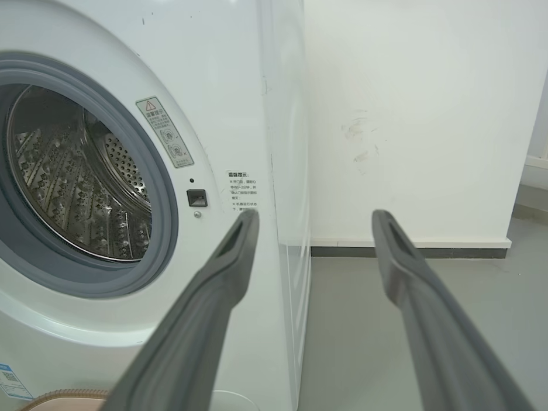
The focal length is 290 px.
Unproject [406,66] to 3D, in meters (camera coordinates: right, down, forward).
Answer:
(0.380, -0.402, 0.778)

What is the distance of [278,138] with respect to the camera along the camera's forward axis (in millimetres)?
349

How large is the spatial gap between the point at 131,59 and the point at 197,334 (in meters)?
0.328

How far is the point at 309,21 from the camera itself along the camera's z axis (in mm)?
792

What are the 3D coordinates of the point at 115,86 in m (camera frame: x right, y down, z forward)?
(-0.173, -0.130, 0.334)

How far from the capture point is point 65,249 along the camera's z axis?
554 mm

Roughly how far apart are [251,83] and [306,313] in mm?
650

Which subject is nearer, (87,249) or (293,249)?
(293,249)

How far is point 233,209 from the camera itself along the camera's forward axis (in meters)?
0.348

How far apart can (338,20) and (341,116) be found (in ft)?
0.848

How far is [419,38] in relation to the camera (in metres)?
0.744

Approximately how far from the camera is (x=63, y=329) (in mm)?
516

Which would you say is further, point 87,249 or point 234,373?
point 87,249

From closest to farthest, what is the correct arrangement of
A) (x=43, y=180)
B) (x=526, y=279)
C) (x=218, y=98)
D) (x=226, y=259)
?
(x=226, y=259) < (x=218, y=98) < (x=43, y=180) < (x=526, y=279)

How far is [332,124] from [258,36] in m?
0.656

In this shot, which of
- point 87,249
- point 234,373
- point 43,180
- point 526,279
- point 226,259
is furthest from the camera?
point 526,279

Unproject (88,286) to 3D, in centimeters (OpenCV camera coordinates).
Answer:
(-28.4, 12.4, 47.8)

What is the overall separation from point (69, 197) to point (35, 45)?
47.6cm

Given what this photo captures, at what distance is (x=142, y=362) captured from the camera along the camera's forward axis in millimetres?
65

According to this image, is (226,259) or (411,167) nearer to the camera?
(226,259)

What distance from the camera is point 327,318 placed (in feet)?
2.622

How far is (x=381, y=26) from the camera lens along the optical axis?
29.78 inches

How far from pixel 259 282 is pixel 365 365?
0.443 m
